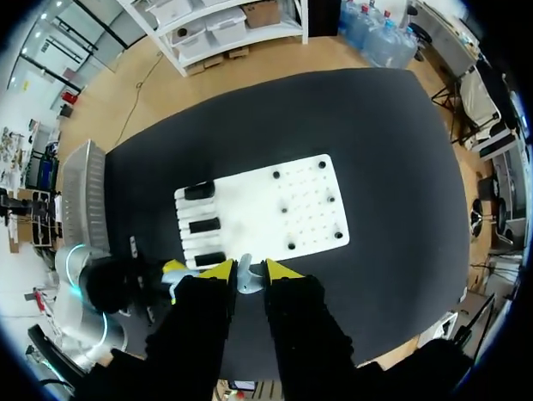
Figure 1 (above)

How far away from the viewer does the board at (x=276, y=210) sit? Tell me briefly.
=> Maybe 0.30 meters.
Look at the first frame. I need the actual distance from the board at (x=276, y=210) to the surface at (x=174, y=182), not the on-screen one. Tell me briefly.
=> Best guess: 0.21 meters.
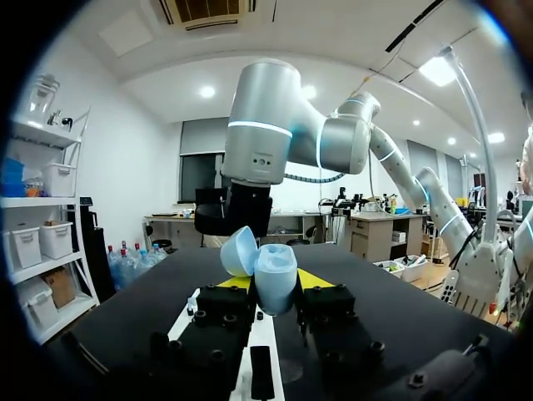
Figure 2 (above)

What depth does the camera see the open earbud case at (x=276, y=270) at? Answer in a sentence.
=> It's 0.10 meters away.
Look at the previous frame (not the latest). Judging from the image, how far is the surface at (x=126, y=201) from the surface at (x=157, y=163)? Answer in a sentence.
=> It's about 0.13 meters.
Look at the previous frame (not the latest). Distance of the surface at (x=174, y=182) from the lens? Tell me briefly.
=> Looks like 0.33 meters.
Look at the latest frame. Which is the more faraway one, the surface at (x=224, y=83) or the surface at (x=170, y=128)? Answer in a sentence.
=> The farther one is the surface at (x=170, y=128).
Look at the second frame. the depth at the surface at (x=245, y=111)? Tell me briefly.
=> 0.20 meters.
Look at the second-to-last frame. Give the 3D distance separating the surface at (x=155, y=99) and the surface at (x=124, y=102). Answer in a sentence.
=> That's roughly 0.60 meters.
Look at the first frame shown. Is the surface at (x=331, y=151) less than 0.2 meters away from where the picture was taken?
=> No.
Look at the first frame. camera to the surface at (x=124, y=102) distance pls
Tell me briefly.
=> Roughly 1.37 meters from the viewpoint.
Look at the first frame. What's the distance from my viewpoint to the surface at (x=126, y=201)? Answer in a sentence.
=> The surface at (x=126, y=201) sits about 0.35 meters away.
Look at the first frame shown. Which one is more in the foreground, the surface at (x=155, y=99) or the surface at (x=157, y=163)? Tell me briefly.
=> Closer: the surface at (x=157, y=163)
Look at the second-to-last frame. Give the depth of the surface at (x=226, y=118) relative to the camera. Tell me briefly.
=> Roughly 0.33 meters.
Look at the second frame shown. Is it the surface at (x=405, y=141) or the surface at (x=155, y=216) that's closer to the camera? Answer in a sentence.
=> I'd say the surface at (x=155, y=216).
